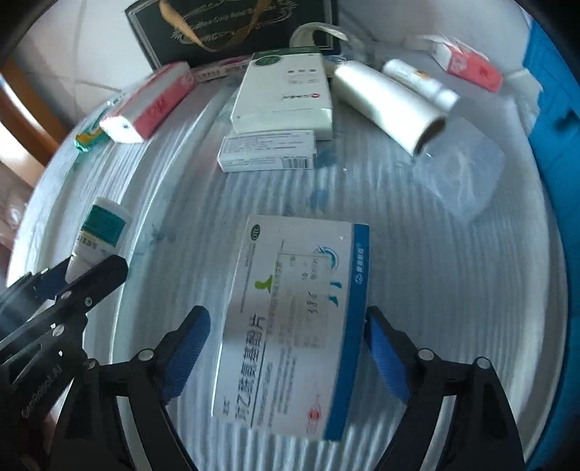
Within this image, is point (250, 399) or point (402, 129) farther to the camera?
point (402, 129)

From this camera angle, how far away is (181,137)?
0.683 ft

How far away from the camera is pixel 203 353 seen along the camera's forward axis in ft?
0.435

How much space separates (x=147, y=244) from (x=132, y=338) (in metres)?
0.082

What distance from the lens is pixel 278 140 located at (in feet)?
0.516

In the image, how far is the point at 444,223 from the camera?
135 millimetres

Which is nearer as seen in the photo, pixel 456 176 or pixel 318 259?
pixel 318 259

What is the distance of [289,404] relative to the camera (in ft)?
0.312

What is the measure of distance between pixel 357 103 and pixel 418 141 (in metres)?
0.066

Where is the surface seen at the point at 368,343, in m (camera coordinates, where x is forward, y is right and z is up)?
(0.108, 0.045, -0.053)

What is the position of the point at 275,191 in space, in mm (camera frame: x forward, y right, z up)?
(164, -8, 41)

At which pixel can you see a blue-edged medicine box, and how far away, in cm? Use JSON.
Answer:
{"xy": [290, 326], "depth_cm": 11.1}

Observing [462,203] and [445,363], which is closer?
[445,363]

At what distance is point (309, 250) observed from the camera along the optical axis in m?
0.125

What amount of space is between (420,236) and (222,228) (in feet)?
0.468

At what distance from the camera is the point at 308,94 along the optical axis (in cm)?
15.1

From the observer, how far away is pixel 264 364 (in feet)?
0.344

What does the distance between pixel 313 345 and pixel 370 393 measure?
0.055m
